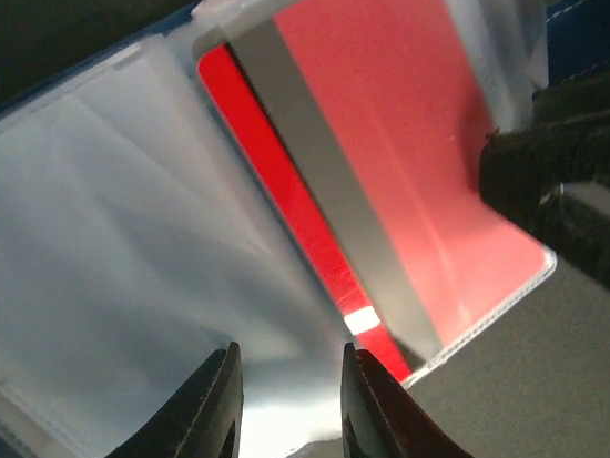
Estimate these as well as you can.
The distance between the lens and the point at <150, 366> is 9 cm.
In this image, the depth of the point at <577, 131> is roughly 8 cm.
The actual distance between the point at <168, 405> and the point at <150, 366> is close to 3 cm.
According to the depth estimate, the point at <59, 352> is 9 cm from the camera.
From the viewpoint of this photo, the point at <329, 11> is 9 cm away.
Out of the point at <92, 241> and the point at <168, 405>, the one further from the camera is the point at <92, 241>.
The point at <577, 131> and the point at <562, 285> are 8 cm apart.
